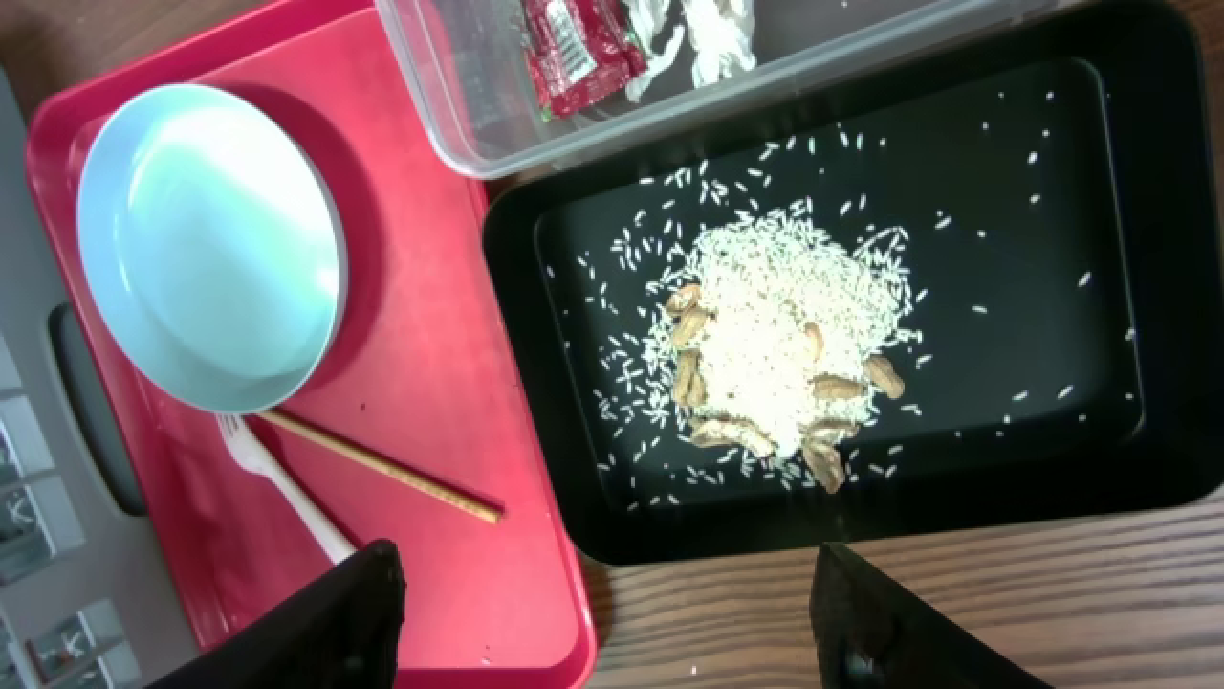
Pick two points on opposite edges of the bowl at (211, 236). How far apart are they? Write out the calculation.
Actual span ≈ 18.2 cm
Opposite edges: (136, 96), (286, 396)
Span in pixels = √((286 − 136)² + (396 − 96)²) = 335 px
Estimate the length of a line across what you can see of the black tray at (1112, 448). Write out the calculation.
Actual span ≈ 19.6 cm
Opposite edges: (835, 86), (884, 534)
Span in pixels = √((884 − 835)² + (534 − 86)²) = 451 px
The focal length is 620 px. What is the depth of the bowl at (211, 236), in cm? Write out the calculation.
Depth = focal length × actual span ÷ span in pixels = 620 × 18.2 ÷ 335 = 33.7 cm
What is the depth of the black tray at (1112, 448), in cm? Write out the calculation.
Depth = focal length × actual span ÷ span in pixels = 620 × 19.6 ÷ 451 = 26.9 cm
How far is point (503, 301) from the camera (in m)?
0.292
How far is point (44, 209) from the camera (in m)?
0.384
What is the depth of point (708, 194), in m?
0.289
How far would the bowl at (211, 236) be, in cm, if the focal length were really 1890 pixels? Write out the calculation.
Depth = focal length × actual span ÷ span in pixels = 1890 × 18.2 ÷ 335 = 102.7 cm
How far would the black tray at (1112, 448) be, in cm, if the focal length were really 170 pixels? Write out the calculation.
Depth = focal length × actual span ÷ span in pixels = 170 × 19.6 ÷ 451 = 7.4 cm
